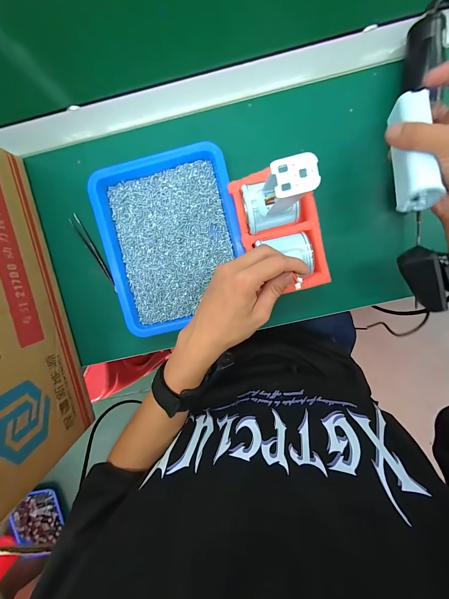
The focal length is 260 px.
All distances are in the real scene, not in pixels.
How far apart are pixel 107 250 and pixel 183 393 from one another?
20.5 cm

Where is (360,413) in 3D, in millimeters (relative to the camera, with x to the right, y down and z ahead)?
(153, 128, 293)

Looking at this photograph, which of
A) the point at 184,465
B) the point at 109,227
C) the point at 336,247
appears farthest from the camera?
the point at 336,247

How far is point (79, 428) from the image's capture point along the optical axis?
1.134ft

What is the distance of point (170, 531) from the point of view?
20.1 cm

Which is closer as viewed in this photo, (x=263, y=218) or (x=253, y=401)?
(x=263, y=218)

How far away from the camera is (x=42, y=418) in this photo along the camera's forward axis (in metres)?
0.291

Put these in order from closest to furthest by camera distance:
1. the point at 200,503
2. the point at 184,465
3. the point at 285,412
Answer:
the point at 200,503 < the point at 184,465 < the point at 285,412

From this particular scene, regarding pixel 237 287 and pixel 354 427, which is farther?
pixel 354 427

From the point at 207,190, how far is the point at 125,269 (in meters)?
0.150

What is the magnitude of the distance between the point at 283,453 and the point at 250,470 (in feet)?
0.121

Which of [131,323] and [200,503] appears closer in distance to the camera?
[200,503]

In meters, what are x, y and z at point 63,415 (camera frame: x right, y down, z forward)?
(-0.200, 0.145, 0.325)

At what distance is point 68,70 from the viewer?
592 mm

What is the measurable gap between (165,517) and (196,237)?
29.4 cm

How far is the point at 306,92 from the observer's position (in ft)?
1.077

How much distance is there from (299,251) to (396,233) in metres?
0.158

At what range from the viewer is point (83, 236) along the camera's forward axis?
356mm

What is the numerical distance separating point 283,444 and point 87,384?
53.5 cm

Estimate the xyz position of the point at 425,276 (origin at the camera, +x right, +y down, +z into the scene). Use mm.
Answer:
(206, -24, 267)

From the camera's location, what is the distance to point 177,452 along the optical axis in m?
0.278

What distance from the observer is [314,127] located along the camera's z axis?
0.346 meters

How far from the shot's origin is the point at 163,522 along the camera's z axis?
0.209 m
